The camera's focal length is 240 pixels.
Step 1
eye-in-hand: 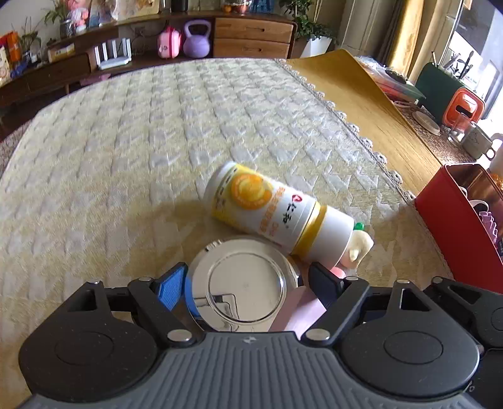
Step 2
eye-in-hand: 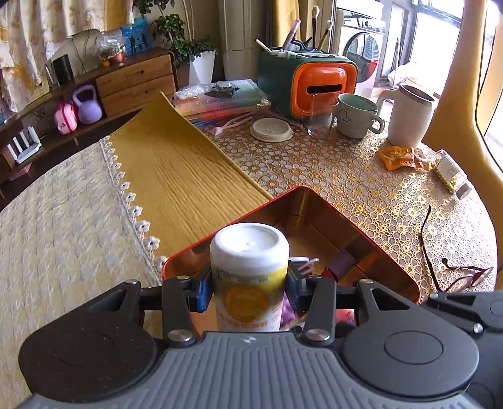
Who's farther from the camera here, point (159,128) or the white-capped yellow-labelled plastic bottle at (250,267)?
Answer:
point (159,128)
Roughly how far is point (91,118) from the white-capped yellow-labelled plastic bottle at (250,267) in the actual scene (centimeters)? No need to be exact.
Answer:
160
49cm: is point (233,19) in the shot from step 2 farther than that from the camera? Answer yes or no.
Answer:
yes
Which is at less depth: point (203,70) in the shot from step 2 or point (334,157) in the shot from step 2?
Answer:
point (334,157) in the shot from step 2
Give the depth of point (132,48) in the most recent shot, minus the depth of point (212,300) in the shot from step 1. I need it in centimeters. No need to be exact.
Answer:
110
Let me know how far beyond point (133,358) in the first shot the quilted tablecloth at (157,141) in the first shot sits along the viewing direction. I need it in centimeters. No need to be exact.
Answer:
20
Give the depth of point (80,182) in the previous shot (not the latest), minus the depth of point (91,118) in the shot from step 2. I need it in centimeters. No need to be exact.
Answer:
-98
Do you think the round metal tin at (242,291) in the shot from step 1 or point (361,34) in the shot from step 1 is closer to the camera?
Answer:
round metal tin at (242,291) in the shot from step 1
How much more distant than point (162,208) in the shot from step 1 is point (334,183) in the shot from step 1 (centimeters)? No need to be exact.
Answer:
4
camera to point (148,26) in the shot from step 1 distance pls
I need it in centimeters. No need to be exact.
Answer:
120
